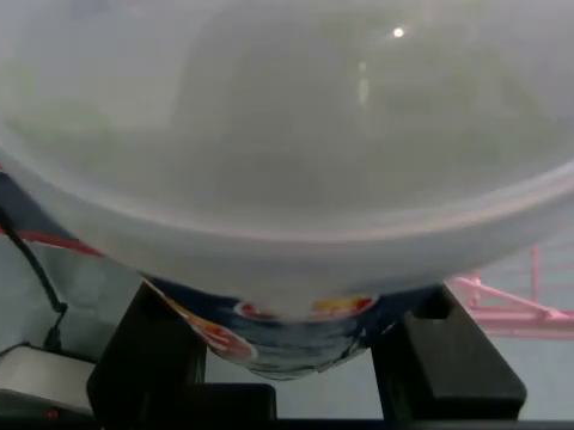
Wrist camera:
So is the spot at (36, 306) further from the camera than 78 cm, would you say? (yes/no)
Yes
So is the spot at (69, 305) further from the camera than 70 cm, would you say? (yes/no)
Yes
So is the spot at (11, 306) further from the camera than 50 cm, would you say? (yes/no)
Yes
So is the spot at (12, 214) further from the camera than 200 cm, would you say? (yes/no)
No
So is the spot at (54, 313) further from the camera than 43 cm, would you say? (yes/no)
Yes
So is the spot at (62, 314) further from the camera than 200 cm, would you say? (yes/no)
No
